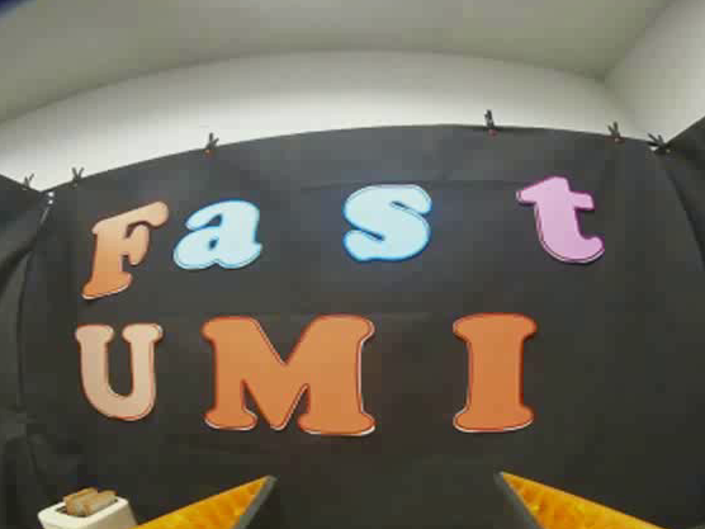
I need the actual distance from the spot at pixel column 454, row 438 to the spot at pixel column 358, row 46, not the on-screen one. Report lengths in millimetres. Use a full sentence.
The spot at pixel column 454, row 438 and the spot at pixel column 358, row 46 are 1937 mm apart.
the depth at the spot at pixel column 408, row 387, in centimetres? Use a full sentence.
From the lens, the spot at pixel column 408, row 387 is about 74.1 cm away.
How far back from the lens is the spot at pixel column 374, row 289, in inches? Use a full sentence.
Looking through the camera, the spot at pixel column 374, row 289 is about 32.4 in away.
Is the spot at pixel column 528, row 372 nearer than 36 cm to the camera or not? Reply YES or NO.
NO
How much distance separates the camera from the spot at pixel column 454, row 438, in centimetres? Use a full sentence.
The distance between the lens and the spot at pixel column 454, row 438 is 69.6 cm.
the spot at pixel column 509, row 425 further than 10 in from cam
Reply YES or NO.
YES
